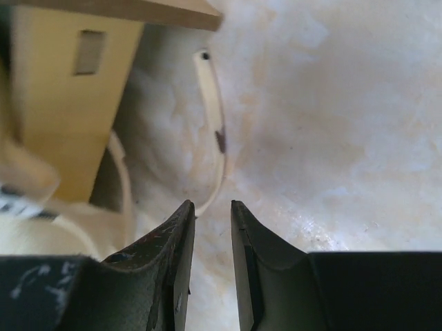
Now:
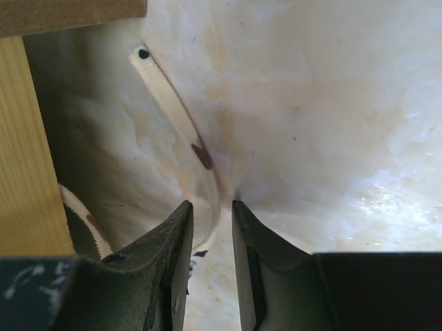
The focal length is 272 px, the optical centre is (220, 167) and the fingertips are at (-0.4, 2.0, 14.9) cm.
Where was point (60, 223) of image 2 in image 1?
[95, 157]
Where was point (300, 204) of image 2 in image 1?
[280, 197]
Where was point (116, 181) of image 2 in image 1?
[138, 141]
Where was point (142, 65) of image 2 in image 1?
[200, 63]
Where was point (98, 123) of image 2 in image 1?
[144, 92]
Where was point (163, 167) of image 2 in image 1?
[184, 142]
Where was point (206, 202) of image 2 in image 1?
[209, 180]
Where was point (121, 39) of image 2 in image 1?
[192, 41]
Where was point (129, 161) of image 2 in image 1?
[157, 130]
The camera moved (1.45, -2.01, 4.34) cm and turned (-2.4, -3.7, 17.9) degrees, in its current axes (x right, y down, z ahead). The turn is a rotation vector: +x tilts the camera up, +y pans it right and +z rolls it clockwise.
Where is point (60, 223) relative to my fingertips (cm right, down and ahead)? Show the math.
In image 1: (95, 157)
Lens distortion: small
Without the rotation = (95, 157) rotated by (2.4, 3.7, -17.9) degrees = (117, 181)
Parallax in x = 117 - 60 = 57 px
Pixels from centre = 117 - 220 = -103 px
Depth = (focal length · move right - pixels from centre · move ahead) / parallax = (272 · 1.45 - (-103) · 4.34) / 57 = (394.4 - (-447.02)) / 57 = 841.42 / 57 = 14.8 cm
Right of the camera ≈ -8.9 cm
Down from the camera ≈ 3.1 cm
Offset = (right, down, depth) - fingertips = (-8.9, 3.1, 14.8) - (-0.4, 2.0, 14.9) = (-8.5, 1.1, -0.1) cm
Between the fingers? no
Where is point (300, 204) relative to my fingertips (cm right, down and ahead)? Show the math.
In image 1: (280, 197)
Lens distortion: small
Without the rotation = (280, 197) rotated by (2.4, 3.7, -17.9) degrees = (303, 163)
Parallax in y = 163 - 204 = -41 px
Pixels from centre = 163 - 167 = -4 px
Depth = (focal length · move down - pixels from centre · move ahead) / parallax = (272 · (-2.01) - (-4) · 4.34) / (-41) = (-546.72 - (-17.36)) / (-41) = -529.36 / (-41) = 12.9 cm
Right of the camera = (x - centre x) · depth / focal length = (300 - 220) · 12.9 / 272 = 3.8 cm
Down from the camera = (y - centre y) · depth / focal length = (204 - 167) · 12.9 / 272 = 1.8 cm
Offset = (right, down, depth) - fingertips = (3.8, 1.8, 12.9) - (-0.4, 2.0, 14.9) = (4.2, -0.2, -2.0) cm
Between the fingers? maybe
